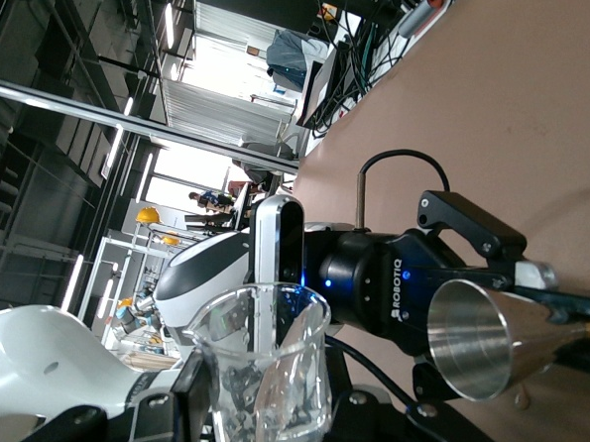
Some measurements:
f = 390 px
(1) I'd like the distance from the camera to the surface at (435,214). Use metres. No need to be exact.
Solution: 0.23 metres.
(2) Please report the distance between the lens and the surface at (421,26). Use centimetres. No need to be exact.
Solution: 68 centimetres, roughly.
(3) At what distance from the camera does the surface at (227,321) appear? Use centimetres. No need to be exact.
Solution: Close to 16 centimetres.
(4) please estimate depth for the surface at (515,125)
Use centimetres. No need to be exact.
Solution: Close to 38 centimetres.
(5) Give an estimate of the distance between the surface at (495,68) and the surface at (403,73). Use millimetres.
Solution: That's roughly 276 millimetres.
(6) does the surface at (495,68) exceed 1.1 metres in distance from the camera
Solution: No.
